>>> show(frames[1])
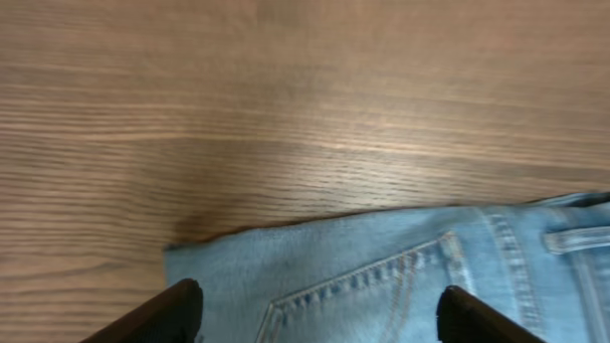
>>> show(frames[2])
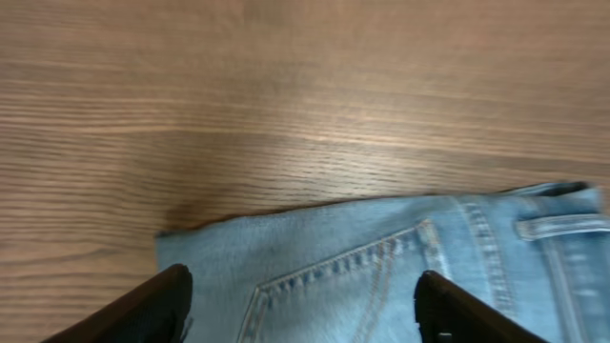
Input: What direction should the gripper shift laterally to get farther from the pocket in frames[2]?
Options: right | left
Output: left
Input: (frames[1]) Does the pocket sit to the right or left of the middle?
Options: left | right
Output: right
